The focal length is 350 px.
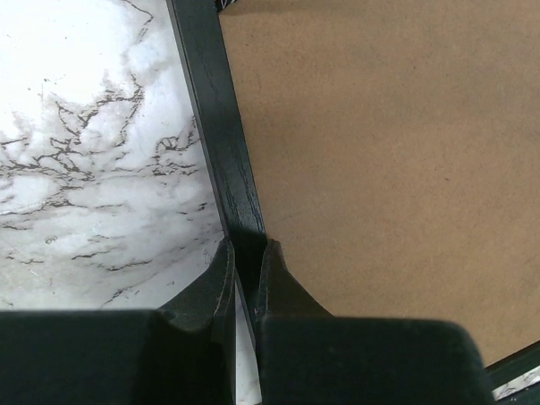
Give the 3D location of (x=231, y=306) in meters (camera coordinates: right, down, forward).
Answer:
(-0.009, 0.025, 0.083)

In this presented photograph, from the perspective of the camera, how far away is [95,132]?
0.132 m

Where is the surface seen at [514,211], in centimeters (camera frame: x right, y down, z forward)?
(14.0, 0.5, 19.9)

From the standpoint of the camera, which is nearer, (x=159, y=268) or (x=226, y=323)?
(x=226, y=323)

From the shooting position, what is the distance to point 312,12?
143 millimetres

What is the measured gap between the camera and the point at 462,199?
7.31 inches

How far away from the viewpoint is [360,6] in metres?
0.149

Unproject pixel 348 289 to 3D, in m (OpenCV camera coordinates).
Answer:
(0.040, 0.044, 0.178)

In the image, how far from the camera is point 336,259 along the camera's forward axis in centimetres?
17.1

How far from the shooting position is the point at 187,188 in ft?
0.482

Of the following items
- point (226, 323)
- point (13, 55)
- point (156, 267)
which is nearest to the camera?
point (226, 323)

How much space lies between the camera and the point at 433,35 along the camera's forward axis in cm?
16.2

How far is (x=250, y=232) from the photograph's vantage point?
0.147m

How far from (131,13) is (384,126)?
115 mm

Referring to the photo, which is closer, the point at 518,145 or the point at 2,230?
the point at 2,230

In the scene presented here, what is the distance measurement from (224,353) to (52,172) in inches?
3.96

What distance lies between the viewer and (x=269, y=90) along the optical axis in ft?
0.475

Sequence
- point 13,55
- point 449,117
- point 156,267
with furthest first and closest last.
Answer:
1. point 449,117
2. point 156,267
3. point 13,55

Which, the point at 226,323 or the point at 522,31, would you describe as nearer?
the point at 226,323

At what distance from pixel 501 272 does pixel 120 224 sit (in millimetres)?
211

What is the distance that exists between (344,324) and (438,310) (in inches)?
7.70

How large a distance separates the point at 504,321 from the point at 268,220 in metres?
0.174

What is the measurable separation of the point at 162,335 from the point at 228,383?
45 mm
